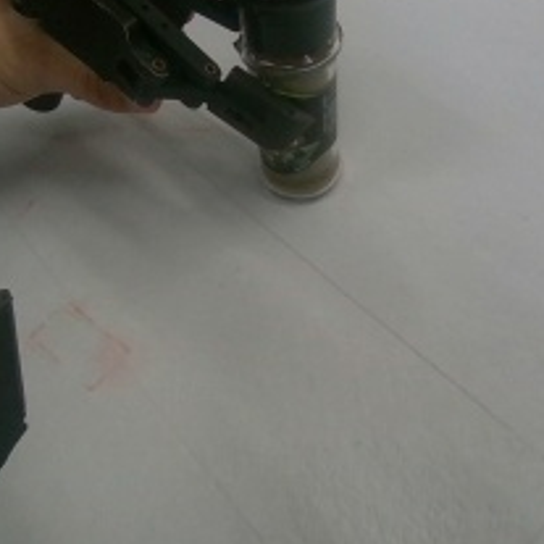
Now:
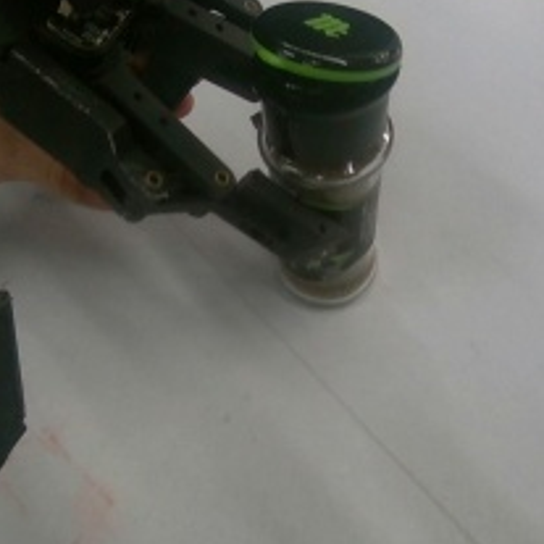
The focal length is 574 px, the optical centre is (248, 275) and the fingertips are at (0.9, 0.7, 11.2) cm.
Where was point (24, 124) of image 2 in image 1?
[58, 32]
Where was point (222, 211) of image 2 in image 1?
[212, 100]
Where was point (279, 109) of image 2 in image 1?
[253, 7]
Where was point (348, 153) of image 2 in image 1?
[307, 45]
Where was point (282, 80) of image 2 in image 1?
out of view
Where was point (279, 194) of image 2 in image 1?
[255, 85]
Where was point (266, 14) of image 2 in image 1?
out of view
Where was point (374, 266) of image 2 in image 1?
[339, 167]
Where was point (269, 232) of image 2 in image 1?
[249, 115]
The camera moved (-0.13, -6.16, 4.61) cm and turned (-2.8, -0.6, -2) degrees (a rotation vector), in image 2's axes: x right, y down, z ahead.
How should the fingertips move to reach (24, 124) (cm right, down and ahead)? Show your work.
Match in image 1: (58, 32)
Lens distortion: small
With the camera's turn undone = (58, 32) rotated by (2.8, 0.6, 2) degrees = (70, -7)
Disparity in y = -7 - 124 = -131 px
Pixels from centre = -7 - 275 = -282 px
Depth = (focal length × move down - pixels from centre × move ahead) / disparity = (574 × (-6.16) - (-282) × 4.61) / (-131) = (-3535.84 - (-1300.02)) / (-131) = -2235.82 / (-131) = 17.1 cm
Right of the camera = (x - centre x) × depth / focal length = (24 - 248) × 17.1 / 574 = -6.7 cm
Down from the camera = (y - centre y) × depth / focal length = (124 - 275) × 17.1 / 574 = -4.5 cm
Offset = (right, down, depth) - fingertips = (-6.7, -4.5, 17.1) - (0.9, 0.7, 11.2) = (-7.6, -5.2, 5.9) cm
If I closed now, would that point be between the fingertips? no
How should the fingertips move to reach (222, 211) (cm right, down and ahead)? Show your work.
Match in image 1: (212, 100)
Lens distortion: small
With the camera's turn undone = (212, 100) rotated by (2.8, 0.6, 2) degrees = (224, 68)
Disparity in y = 68 - 211 = -143 px
Pixels from centre = 68 - 275 = -207 px
Depth = (focal length × move down - pixels from centre × move ahead) / disparity = (574 × (-6.16) - (-207) × 4.61) / (-143) = (-3535.84 - (-954.27)) / (-143) = -2581.57 / (-143) = 18.1 cm
Right of the camera = (x - centre x) × depth / focal length = (222 - 248) × 18.1 / 574 = -0.8 cm
Down from the camera = (y - centre y) × depth / focal length = (211 - 275) × 18.1 / 574 = -2.0 cm
Offset = (right, down, depth) - fingertips = (-0.8, -2.0, 18.1) - (0.9, 0.7, 11.2) = (-1.7, -2.7, 6.9) cm
If I closed now, would that point be between the fingertips? no
